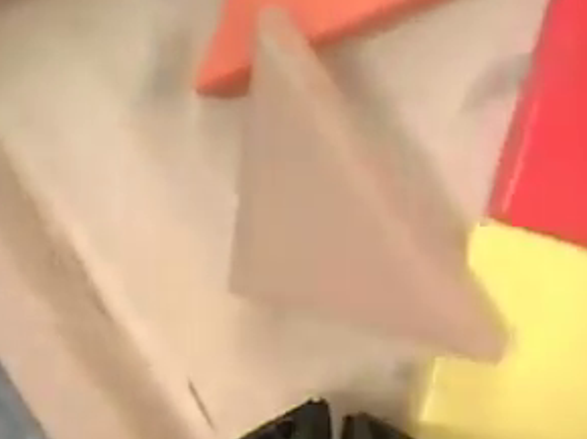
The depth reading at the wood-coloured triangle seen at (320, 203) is 12.1 centimetres.
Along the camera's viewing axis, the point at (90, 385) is 12.0 centimetres out.
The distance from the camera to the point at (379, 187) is 11.9 centimetres.
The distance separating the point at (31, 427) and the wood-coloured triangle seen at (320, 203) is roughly 5.2 centimetres.
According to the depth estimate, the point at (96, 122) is 12.4 centimetres from the camera.
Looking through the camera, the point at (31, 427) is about 13.2 centimetres away.
